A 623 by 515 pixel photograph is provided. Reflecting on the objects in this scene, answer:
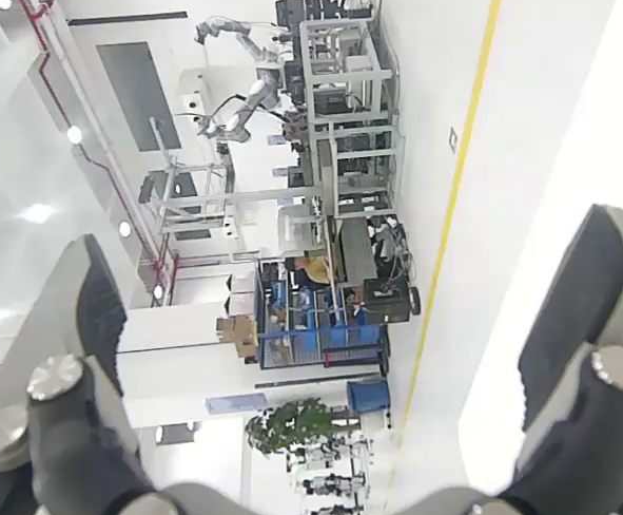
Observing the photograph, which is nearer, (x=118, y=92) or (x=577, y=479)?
(x=577, y=479)

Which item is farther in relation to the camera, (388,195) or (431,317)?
(388,195)

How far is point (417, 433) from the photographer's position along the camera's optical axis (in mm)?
4608

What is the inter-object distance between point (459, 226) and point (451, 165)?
0.38 metres

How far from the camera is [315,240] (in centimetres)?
480.1

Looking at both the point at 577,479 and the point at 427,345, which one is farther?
the point at 427,345

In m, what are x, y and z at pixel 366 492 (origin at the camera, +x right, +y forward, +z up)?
(0.796, 7.011, -3.241)

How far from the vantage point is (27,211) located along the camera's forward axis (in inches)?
232.38

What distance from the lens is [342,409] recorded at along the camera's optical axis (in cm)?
621.2

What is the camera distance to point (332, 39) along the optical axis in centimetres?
419.3

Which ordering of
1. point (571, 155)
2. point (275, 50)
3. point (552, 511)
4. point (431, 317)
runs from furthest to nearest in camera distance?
point (275, 50) > point (431, 317) > point (571, 155) > point (552, 511)

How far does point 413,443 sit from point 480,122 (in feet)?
11.78

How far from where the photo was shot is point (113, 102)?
21.436 ft

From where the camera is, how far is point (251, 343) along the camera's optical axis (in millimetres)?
5856

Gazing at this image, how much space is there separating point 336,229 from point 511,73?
2.96 metres

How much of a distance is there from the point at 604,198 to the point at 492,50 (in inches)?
78.31

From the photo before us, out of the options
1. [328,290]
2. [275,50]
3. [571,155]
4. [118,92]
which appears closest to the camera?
[571,155]

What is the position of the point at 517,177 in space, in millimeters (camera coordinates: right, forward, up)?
(890, 1964, 353)

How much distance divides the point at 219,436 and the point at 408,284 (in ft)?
15.28

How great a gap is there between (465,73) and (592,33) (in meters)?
1.08

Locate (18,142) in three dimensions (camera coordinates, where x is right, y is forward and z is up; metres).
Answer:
(-3.511, 5.630, 1.411)

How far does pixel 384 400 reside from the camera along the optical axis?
229.43 inches

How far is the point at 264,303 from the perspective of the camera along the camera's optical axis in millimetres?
5876
